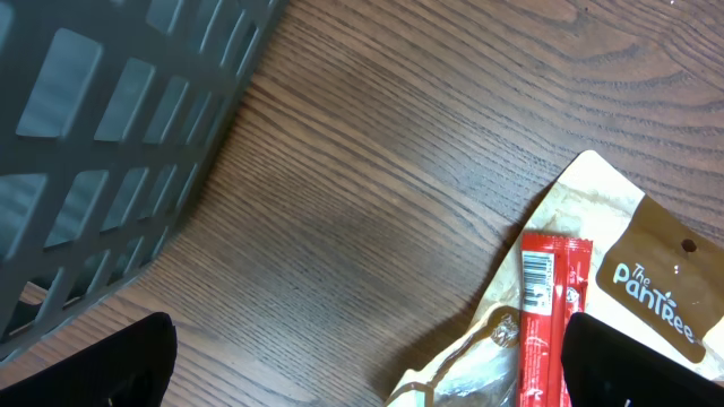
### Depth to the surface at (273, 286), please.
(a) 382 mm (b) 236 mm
(b)

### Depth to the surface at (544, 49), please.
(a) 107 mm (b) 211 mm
(b)

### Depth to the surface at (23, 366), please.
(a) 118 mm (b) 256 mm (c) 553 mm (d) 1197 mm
(b)

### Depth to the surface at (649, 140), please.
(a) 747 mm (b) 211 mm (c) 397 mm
(b)

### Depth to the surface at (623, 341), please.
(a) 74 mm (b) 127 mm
(a)

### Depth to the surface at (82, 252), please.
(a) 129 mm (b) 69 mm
(a)

